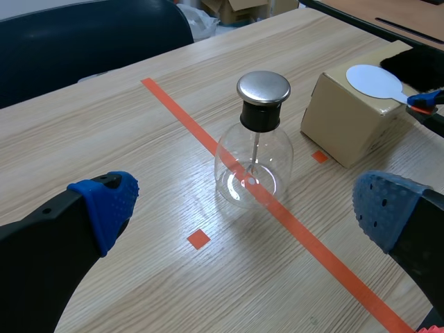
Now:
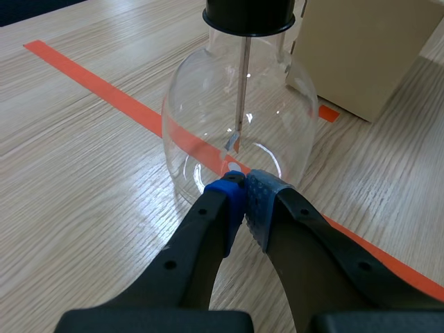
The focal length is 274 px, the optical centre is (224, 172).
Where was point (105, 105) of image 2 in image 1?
[185, 129]
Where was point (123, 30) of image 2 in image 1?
[202, 76]
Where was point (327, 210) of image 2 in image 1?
[297, 214]
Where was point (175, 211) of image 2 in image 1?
[214, 198]
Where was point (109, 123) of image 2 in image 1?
[186, 141]
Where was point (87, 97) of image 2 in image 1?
[175, 122]
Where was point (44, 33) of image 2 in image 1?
[153, 72]
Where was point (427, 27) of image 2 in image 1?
[374, 122]
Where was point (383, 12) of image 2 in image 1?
[353, 107]
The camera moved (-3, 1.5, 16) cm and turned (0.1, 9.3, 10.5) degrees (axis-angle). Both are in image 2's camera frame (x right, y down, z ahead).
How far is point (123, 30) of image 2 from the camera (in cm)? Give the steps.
Same point in image 1: (202, 76)
Lens distortion: small
With the camera's turn undone = (202, 76) rotated by (-0.1, -9.3, -10.5) degrees = (139, 83)
Parallax in y = 83 − 30 = 53 px
Pixels from centre = 83 − 172 = -89 px
Depth = (focal length × move down − pixels from centre × move ahead) / parallax = (274 × 1.5 − (-89) × 16) / 53 = (411 − (-1424)) / 53 = 1835 / 53 = 34.6 cm
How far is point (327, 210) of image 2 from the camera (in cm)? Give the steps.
Same point in image 1: (297, 214)
Lens distortion: small
With the camera's turn undone = (297, 214) rotated by (-0.1, -9.3, -10.5) degrees = (257, 204)
Parallax in x = 257 − 327 = -70 px
Pixels from centre = 257 − 224 = 33 px
Depth = (focal length × move right − pixels from centre × move ahead) / parallax = (274 × (-3) − 33 × 16) / (-70) = (-822 − 528) / (-70) = -1350 / (-70) = 19.3 cm
